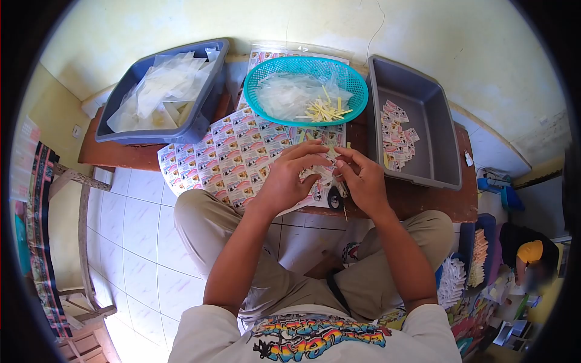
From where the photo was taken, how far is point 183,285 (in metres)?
0.670

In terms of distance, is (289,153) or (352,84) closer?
(289,153)

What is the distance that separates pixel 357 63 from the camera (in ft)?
1.631

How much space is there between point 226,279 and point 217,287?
0.101 ft

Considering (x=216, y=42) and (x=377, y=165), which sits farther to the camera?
(x=216, y=42)

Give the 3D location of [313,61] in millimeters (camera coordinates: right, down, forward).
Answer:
(64, -399, 479)

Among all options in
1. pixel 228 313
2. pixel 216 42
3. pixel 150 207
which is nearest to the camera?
pixel 228 313

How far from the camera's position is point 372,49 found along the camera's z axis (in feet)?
1.413

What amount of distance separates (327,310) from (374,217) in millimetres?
250

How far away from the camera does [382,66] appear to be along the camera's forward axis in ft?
1.465

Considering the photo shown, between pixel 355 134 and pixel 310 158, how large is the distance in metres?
0.275

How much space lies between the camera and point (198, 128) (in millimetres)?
478

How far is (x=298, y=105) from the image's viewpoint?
1.447 feet

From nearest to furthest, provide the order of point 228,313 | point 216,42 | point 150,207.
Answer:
point 228,313
point 216,42
point 150,207

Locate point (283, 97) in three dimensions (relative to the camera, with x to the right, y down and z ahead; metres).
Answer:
(-0.023, -0.230, 0.431)

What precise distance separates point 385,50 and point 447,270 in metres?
1.026

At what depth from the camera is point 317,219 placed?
748 mm

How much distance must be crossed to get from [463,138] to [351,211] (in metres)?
0.643

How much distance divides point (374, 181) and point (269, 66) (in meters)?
0.425

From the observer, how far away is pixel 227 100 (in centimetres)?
52.3

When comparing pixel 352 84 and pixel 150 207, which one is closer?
pixel 352 84

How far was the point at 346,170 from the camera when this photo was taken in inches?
13.41

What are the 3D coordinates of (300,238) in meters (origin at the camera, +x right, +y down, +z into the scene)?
(0.031, 0.203, 0.747)
